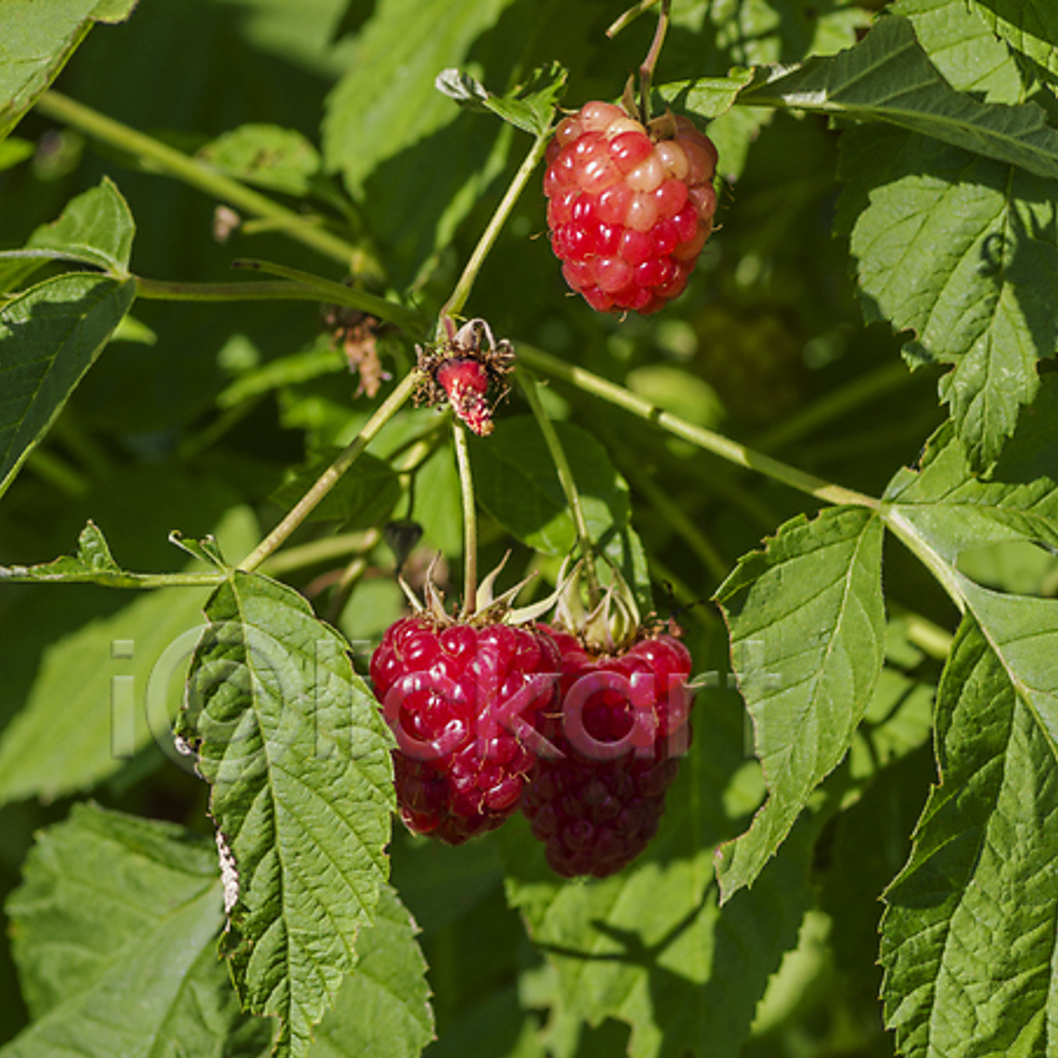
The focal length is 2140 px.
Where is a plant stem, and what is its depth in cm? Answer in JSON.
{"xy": [693, 430], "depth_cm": 20.4}
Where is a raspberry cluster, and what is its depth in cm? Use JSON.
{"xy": [533, 735], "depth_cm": 19.5}
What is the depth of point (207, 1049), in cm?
22.6
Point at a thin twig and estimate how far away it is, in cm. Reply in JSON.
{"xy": [493, 231], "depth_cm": 18.7}
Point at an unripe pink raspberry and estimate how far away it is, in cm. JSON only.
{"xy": [629, 205], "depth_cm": 18.4}
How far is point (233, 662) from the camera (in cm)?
18.3
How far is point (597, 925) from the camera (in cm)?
22.7
